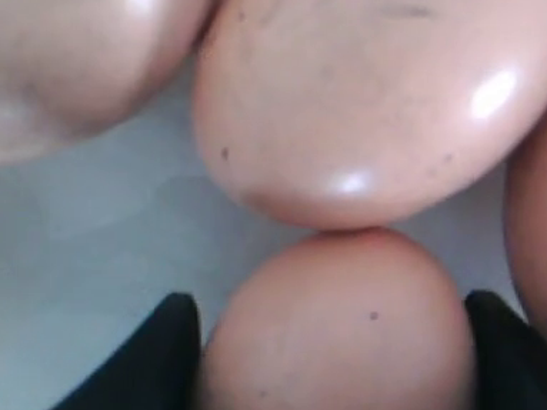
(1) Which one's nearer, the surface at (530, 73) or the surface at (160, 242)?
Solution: the surface at (530, 73)
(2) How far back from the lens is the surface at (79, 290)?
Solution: roughly 13.8 cm
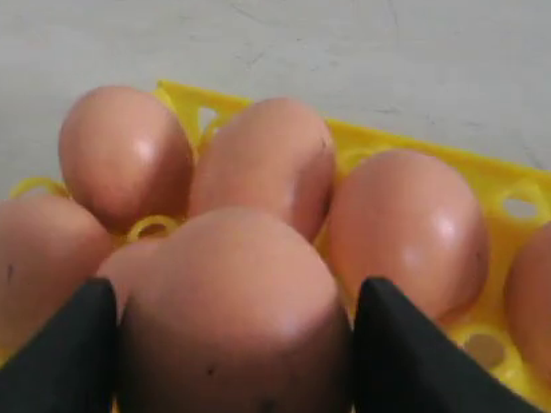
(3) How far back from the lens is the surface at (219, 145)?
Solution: roughly 19.6 cm
